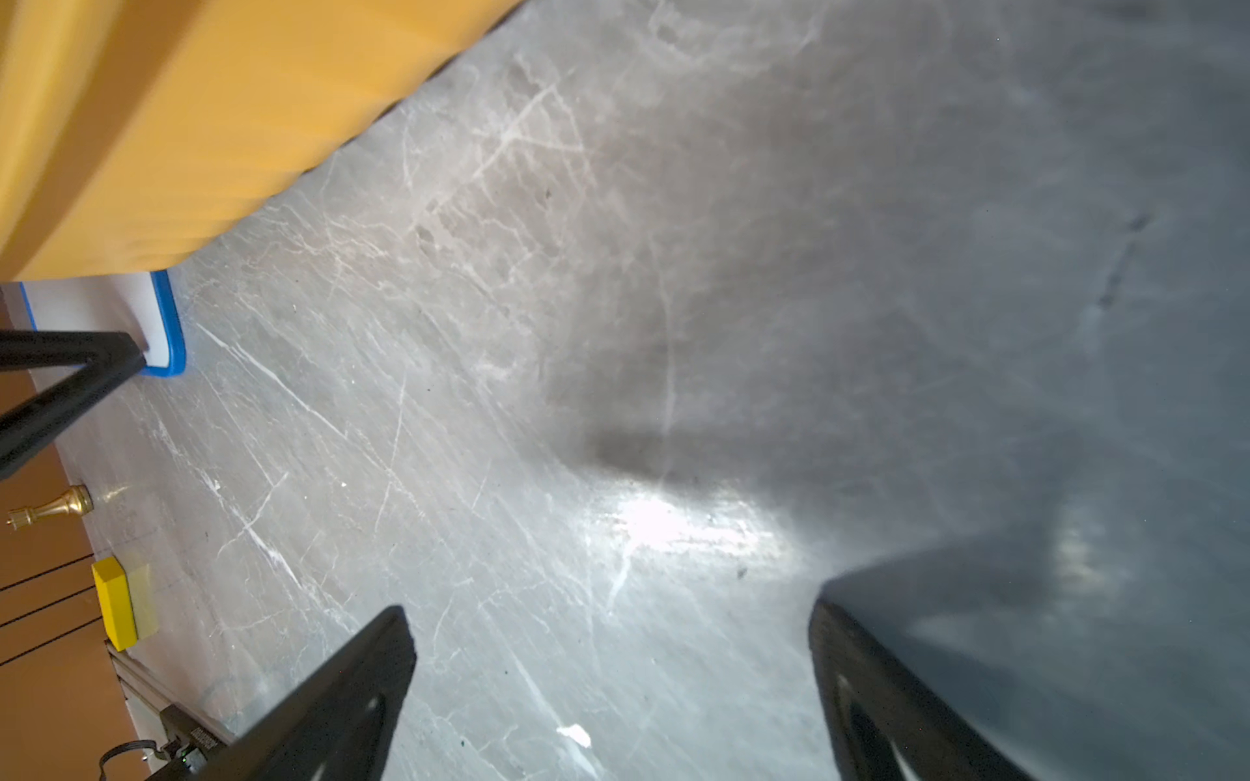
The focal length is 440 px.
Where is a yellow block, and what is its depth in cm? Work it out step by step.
Location: (111, 576)
Endpoints: (106, 559), (126, 648)
Apparent span = √((126 − 106)² + (648 − 559)²) = 91 px
True span ≈ 9.1 cm
Depth = focal length × true span / apparent span = 440 × 9.1 / 91 = 44.0 cm
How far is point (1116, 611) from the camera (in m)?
0.073
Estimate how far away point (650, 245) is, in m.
0.099
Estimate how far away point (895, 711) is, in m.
0.069
